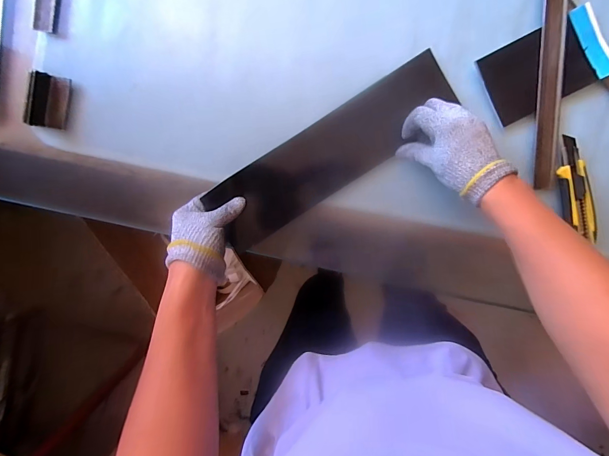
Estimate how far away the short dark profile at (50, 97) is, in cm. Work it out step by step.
Opposite edges: (48, 74), (41, 127)
Actual span ≈ 7.5 cm
Span in the image = √((48 - 41)² + (127 - 74)²) = 53 px
Focal length ≈ 320 px
Depth = focal length × actual span / span in the image = 320 × 7.5 / 53 = 45.3 cm
